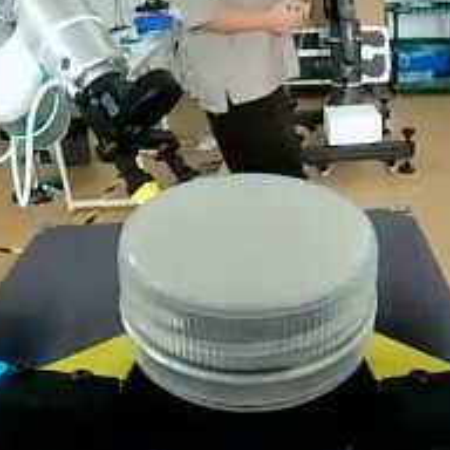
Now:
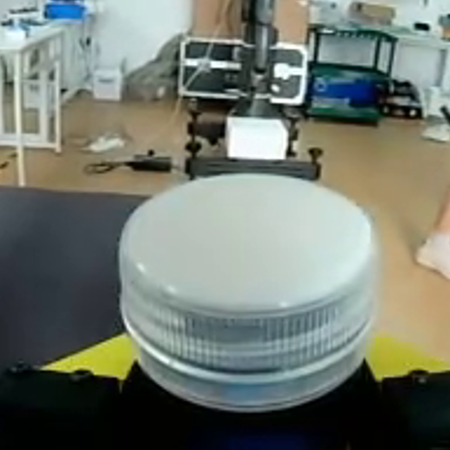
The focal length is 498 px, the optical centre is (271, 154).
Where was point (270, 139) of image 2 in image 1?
[365, 123]
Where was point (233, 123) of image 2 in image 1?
[330, 112]
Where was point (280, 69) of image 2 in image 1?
[365, 51]
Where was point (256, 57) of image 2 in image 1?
[344, 50]
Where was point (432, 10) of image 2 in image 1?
out of view
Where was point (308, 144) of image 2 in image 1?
[400, 123]
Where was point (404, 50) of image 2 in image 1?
out of view
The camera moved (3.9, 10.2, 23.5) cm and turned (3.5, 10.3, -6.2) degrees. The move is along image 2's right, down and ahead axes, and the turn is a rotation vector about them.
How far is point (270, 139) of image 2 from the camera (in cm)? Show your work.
Same point in image 1: (365, 123)
Lens distortion: small
Without the rotation = (365, 123) rotated by (-3.5, -10.3, 6.2) degrees = (276, 159)
Parallax in y = 159 - 139 = 20 px
Pixels from centre = 159 - 154 = 5 px
Depth = (focal length × move down - pixels from centre × move ahead) / parallax = (498 × 10.2 - 5 × 23.5) / 20 = (5079.6 - 117.5) / 20 = 4962.1 / 20 = 248.1 cm
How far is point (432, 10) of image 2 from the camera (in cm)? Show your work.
Same point in image 1: out of view, so can't triangulate
Depth by eye ≈ 446.4 cm
